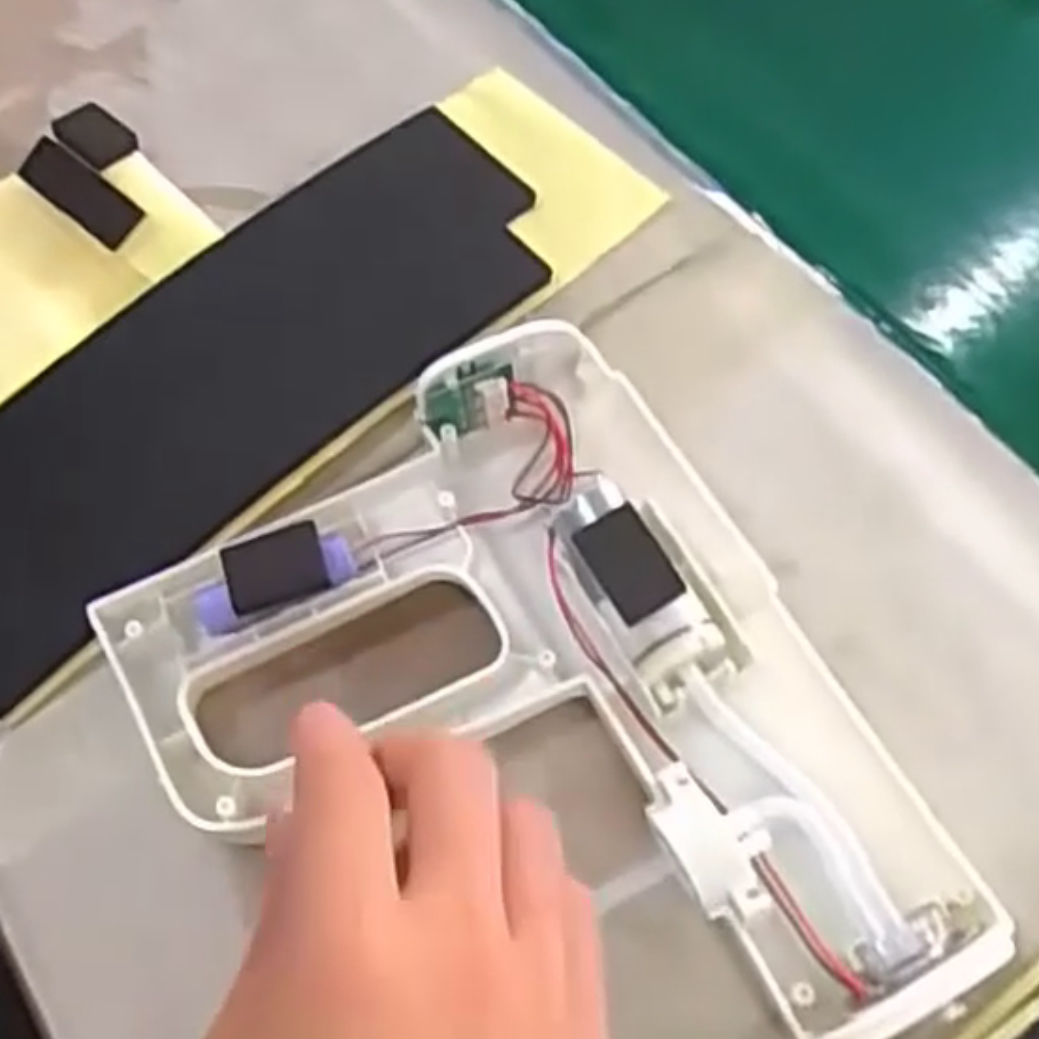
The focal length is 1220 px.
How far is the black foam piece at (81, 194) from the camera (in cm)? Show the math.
Edges: (29, 153), (132, 233)
Actual span ≈ 5.2 cm
Apparent span = √((132 - 29)² + (233 - 153)²) = 130 px
Depth = focal length · actual span / apparent span = 1220 · 5.2 / 130 = 48.8 cm
